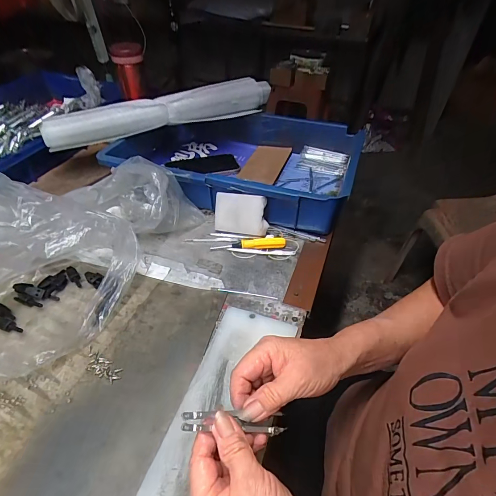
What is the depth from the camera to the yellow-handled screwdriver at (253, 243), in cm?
50.0
